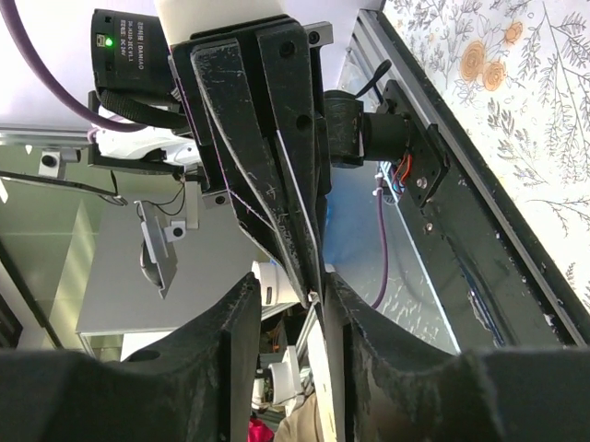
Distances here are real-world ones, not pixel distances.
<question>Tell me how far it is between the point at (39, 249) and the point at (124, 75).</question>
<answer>4.134 m</answer>
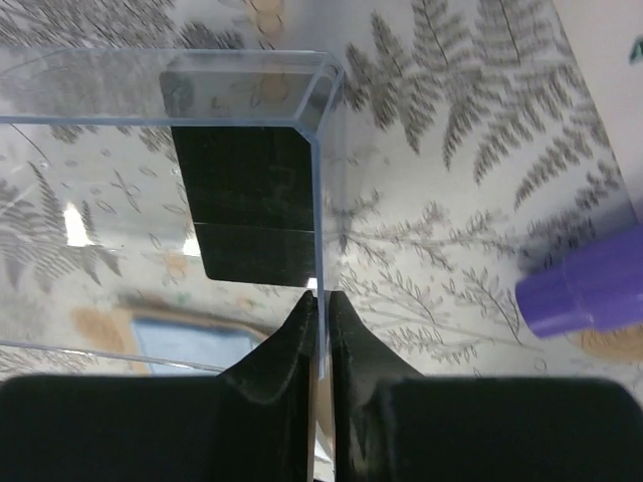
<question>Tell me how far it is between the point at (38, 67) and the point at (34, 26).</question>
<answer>0.015 m</answer>
